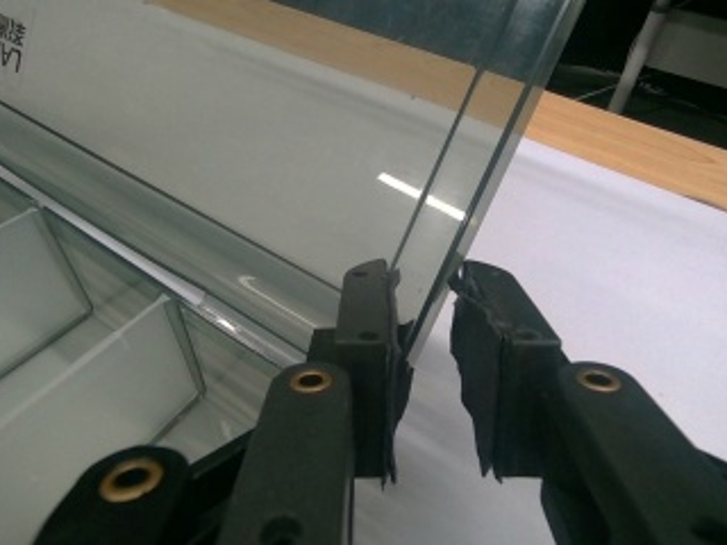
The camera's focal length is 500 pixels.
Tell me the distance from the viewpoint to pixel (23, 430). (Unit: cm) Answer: The camera is 9.1 centimetres from pixel (23, 430).
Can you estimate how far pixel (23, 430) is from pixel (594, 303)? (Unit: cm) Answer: Roughly 16.2 centimetres.
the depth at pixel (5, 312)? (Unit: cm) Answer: The camera is 13.1 centimetres from pixel (5, 312).
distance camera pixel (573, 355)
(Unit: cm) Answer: Maybe 15.3 centimetres.
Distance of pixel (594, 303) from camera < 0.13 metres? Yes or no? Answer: No
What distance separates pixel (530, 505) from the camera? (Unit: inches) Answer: I'd say 4.8 inches.
